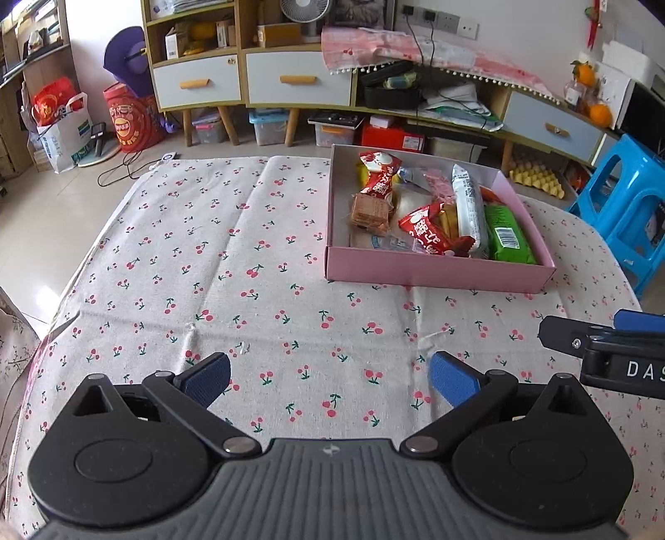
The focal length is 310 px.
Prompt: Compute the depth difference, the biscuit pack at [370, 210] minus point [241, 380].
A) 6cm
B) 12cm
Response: A)

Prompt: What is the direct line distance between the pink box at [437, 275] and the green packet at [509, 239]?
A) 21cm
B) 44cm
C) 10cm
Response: C)

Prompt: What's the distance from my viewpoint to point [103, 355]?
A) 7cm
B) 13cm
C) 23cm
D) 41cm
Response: C)

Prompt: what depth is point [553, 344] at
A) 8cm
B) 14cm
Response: B)

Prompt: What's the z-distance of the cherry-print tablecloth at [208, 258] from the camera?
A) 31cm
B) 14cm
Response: A)

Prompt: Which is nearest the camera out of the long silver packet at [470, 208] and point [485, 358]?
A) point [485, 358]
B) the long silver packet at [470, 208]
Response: A)

